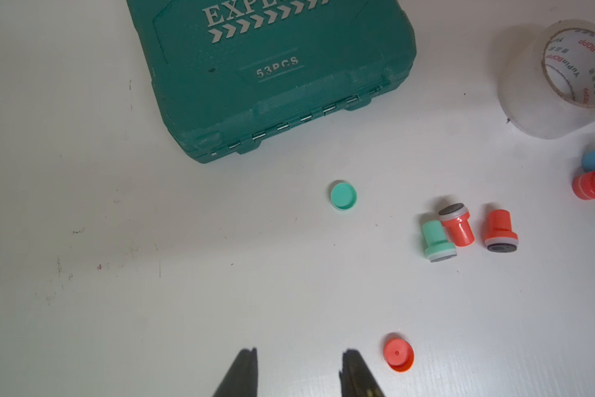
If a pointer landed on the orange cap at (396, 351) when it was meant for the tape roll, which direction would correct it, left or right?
Right.
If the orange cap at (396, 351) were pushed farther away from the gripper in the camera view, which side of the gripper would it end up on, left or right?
Right.
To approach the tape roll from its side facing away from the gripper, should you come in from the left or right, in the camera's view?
Right.
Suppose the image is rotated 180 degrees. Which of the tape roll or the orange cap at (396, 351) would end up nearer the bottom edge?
The tape roll.
